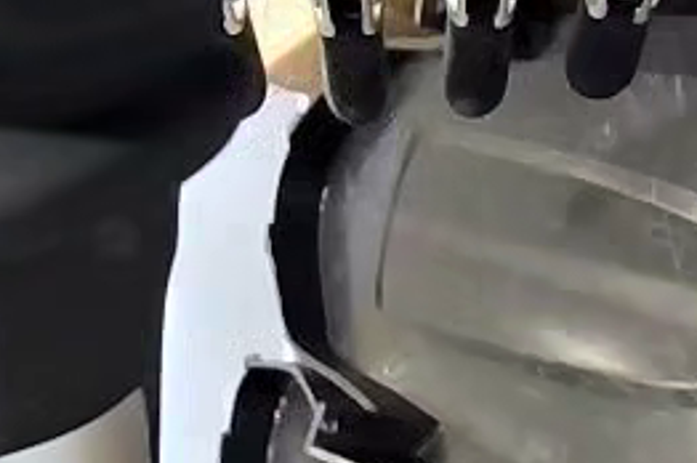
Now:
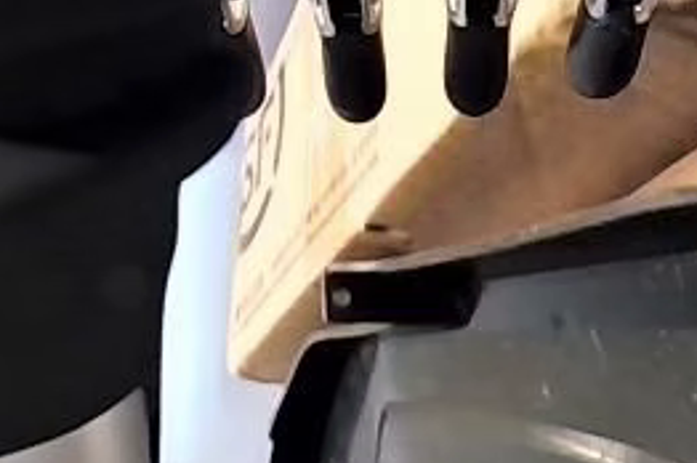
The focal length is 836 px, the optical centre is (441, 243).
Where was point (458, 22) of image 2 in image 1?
on the gripper
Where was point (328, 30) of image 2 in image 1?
on the gripper
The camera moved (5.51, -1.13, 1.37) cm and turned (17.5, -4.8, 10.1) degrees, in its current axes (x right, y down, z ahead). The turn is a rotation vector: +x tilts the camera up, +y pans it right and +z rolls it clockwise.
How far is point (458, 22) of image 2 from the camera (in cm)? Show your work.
Same point in image 1: it moves with the camera, so can't triangulate
Depth by eye ≈ 16.7 cm
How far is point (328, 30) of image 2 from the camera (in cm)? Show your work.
Same point in image 1: it moves with the camera, so can't triangulate
Depth by eye ≈ 16.6 cm
